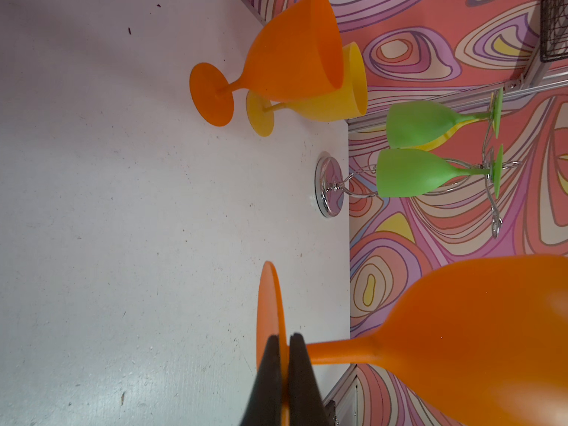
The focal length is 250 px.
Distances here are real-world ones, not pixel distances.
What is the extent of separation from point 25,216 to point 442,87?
869 millimetres

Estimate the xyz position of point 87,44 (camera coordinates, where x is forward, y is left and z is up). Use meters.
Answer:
(0.213, 0.172, 0.138)

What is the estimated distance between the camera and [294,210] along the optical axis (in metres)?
0.512

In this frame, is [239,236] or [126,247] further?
[239,236]

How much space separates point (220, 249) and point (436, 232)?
25.53 inches

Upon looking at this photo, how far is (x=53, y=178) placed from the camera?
7.58 inches

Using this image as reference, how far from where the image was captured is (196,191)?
12.07 inches

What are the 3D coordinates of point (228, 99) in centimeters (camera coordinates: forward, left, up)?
(35.4, 8.0, 15.2)

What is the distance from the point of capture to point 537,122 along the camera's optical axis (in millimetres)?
633

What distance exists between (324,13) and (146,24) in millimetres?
187

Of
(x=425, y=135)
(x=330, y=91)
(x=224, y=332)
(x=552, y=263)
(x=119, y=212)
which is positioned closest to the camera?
(x=552, y=263)

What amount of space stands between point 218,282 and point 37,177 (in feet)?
0.687

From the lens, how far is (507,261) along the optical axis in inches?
5.04

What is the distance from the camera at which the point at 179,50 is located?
0.292m

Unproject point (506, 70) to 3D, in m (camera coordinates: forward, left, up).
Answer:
(0.621, -0.544, 0.328)

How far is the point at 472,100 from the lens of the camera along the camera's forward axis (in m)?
0.690

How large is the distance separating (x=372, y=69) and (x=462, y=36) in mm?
180

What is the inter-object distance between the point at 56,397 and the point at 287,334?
0.343 meters

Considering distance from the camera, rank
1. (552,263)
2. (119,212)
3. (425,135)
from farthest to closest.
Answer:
1. (425,135)
2. (119,212)
3. (552,263)

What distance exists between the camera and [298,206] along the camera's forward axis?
524 mm

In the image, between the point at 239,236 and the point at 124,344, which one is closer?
the point at 124,344

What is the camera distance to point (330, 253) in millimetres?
659

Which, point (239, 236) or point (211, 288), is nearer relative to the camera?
point (211, 288)
